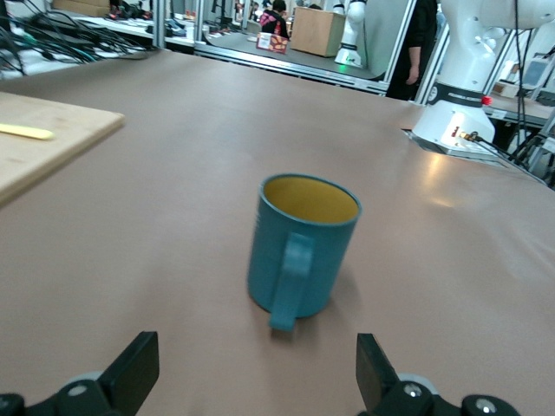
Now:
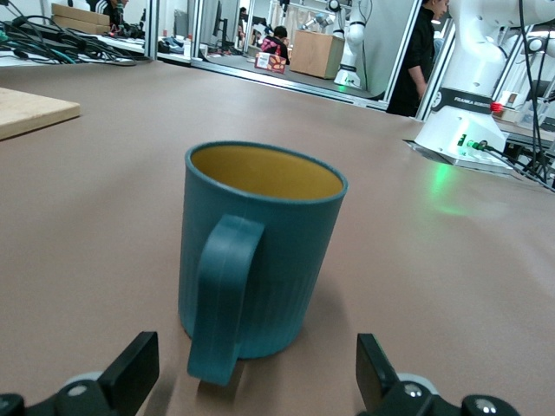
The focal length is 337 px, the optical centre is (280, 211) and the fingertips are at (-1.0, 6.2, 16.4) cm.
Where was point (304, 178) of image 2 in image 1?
[333, 203]
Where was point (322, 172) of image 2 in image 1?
[344, 197]
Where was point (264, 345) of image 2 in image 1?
[309, 308]
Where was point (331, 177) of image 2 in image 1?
[351, 201]
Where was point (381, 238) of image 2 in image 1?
[383, 228]
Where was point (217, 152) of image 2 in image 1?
[278, 184]
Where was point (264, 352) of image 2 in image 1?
[307, 313]
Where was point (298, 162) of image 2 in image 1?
[328, 189]
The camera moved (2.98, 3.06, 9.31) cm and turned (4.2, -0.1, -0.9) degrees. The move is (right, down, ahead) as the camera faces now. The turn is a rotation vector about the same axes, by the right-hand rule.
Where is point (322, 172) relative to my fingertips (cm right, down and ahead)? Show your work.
Same point in image 1: (344, 197)
Lens distortion: small
With the camera's turn undone = (344, 197) rotated by (-4.2, 0.1, 0.9) degrees = (345, 223)
Shift in y = 223 - 172 = 51 px
Pixels from centre = 223 - 211 = 12 px
Depth = (focal length × move down - pixels from centre × move ahead) / shift = (337 × 3.06 - 12 × 9.31) / 51 = (1031.22 - 111.72) / 51 = 919.5 / 51 = 18.0 cm
Right of the camera = (x - centre x) × depth / focal length = (322 - 280) × 18.0 / 337 = 2.2 cm
Down from the camera = (y - centre y) × depth / focal length = (172 - 211) × 18.0 / 337 = -2.1 cm
From the fingertips = (right, down, depth) - fingertips = (2.2, -2.1, 18.0) - (-1.0, 6.2, 16.4) = (3.2, -8.3, 1.6) cm
If I closed now, would that point be between the fingertips? no
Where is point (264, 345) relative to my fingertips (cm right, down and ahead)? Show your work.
Same point in image 1: (309, 308)
Lens distortion: small
With the camera's turn undone = (309, 308) rotated by (-4.2, 0.1, 0.9) degrees = (309, 336)
Shift in x = 309 - 264 = 45 px
Pixels from centre = 309 - 280 = 29 px
Depth = (focal length × move right - pixels from centre × move ahead) / shift = (337 × 2.98 - 29 × 9.31) / 45 = (1004.26 - 269.99) / 45 = 734.27 / 45 = 16.3 cm
Right of the camera = (x - centre x) × depth / focal length = (264 - 280) × 16.3 / 337 = -0.8 cm
Down from the camera = (y - centre y) × depth / focal length = (345 - 211) × 16.3 / 337 = 6.5 cm
From the fingertips = (right, down, depth) - fingertips = (-0.8, 6.5, 16.3) - (-1.0, 6.2, 16.4) = (0.2, 0.3, -0.1) cm
If I closed now, would that point be between the fingertips? yes
